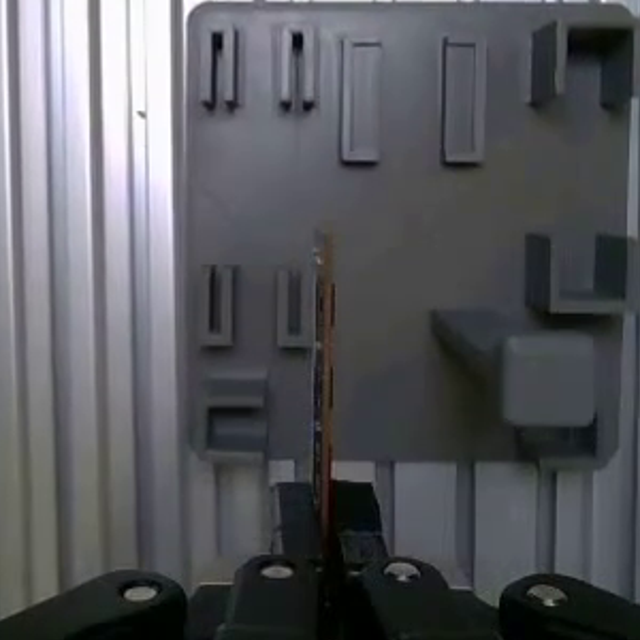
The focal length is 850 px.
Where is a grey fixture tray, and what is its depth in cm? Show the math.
Location: (453, 139)
Edge pixels: (402, 459), (416, 5)
Size in the image = sqrt((416 - 402)^2 + (459 - 5)^2) = 454 px
Actual size ≈ 21.4 cm
Depth = focal length * actual size / size in the image = 850 * 21.4 / 454 = 40.1 cm
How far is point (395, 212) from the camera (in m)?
0.40
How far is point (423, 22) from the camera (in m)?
0.39
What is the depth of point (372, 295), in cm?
39.9
